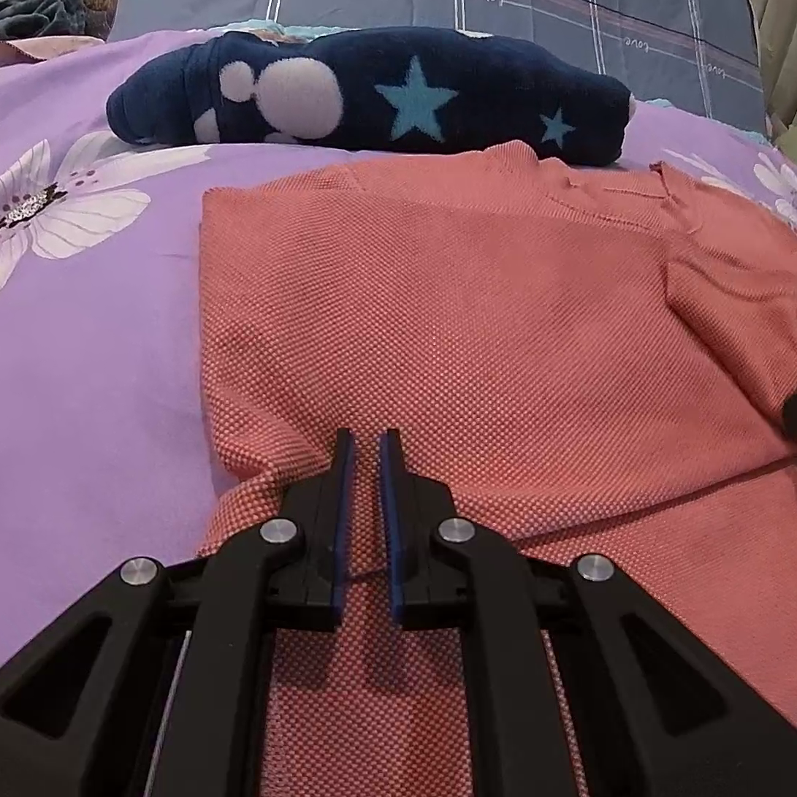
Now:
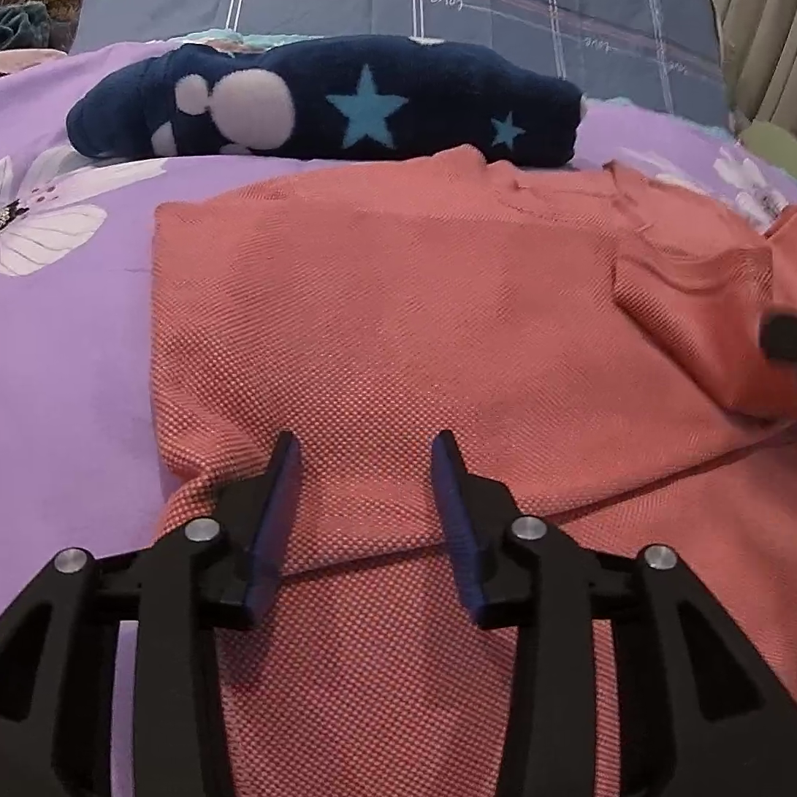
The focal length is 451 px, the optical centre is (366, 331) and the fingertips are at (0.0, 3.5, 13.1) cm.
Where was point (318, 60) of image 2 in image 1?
[362, 50]
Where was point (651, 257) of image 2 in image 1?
[700, 261]
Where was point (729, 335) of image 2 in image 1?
[772, 345]
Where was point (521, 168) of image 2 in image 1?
[572, 166]
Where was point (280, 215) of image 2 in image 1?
[331, 205]
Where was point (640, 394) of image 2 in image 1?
[689, 400]
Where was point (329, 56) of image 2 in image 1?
[373, 47]
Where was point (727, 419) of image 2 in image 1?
[768, 429]
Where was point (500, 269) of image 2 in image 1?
[554, 267]
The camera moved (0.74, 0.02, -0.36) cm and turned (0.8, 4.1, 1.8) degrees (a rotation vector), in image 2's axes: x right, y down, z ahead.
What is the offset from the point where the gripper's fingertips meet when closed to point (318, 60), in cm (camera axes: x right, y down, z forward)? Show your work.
Same point in image 1: (362, 50)
Lens distortion: too large to triangulate
Depth: about 26.2 cm
Right of the camera: about -3.3 cm
Down from the camera: about -18.2 cm
From the fingertips = (right, down, depth) - fingertips = (-3.3, -18.2, 26.2) - (0.0, 3.5, 13.1) = (-3.3, -21.7, 13.1) cm
Between the fingers? no
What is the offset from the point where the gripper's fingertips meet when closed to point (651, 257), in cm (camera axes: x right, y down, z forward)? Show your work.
Same point in image 1: (700, 261)
Lens distortion: too large to triangulate
Depth: about 19.1 cm
Right of the camera: about 14.3 cm
Down from the camera: about -3.7 cm
From the fingertips = (right, down, depth) - fingertips = (14.3, -3.7, 19.1) - (0.0, 3.5, 13.1) = (14.3, -7.2, 6.0) cm
Between the fingers? no
